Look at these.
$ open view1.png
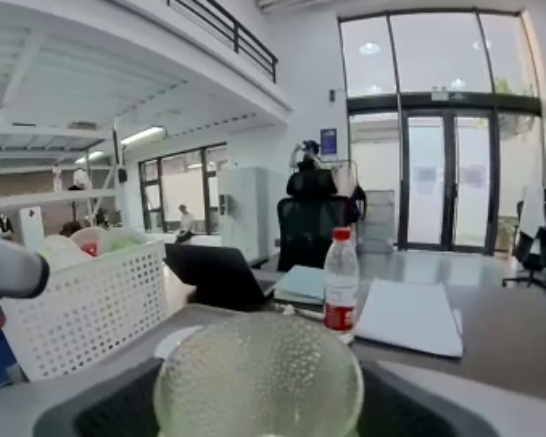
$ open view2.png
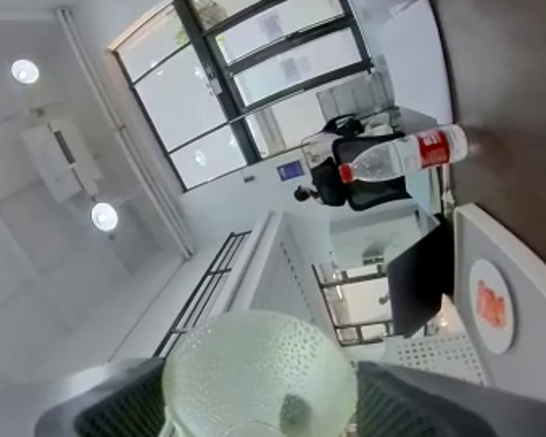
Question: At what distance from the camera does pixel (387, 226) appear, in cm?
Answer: 374

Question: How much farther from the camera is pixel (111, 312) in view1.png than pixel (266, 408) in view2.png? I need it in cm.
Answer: 27

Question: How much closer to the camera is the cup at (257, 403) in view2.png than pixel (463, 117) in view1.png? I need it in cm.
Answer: 310

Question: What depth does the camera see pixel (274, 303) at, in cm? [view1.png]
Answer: 60

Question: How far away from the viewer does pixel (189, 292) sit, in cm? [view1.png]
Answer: 70

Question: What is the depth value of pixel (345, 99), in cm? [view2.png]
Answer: 351

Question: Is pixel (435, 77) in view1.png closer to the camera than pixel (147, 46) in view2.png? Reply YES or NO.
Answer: YES.

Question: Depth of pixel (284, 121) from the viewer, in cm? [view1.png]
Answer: 401

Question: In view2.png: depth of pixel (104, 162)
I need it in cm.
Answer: 418

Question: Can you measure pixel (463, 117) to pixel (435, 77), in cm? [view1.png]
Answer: 74

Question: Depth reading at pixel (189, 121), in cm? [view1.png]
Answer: 434

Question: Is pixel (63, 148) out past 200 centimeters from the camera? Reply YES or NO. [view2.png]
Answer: YES.

